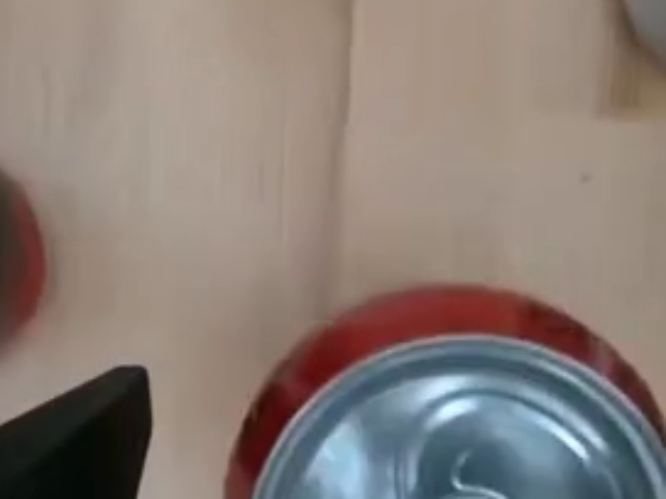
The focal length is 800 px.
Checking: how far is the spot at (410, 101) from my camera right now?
The camera is 8.6 inches from the spot at (410, 101).

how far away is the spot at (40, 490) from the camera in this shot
Maybe 3.1 inches.

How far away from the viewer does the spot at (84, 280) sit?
The spot at (84, 280) sits about 8.8 inches away.

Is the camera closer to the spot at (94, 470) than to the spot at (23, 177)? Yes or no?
yes

